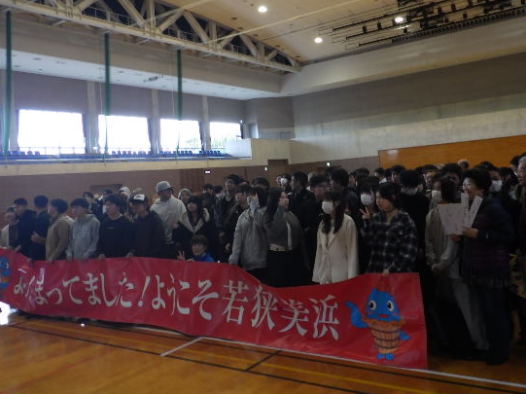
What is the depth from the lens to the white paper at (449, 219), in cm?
410.0
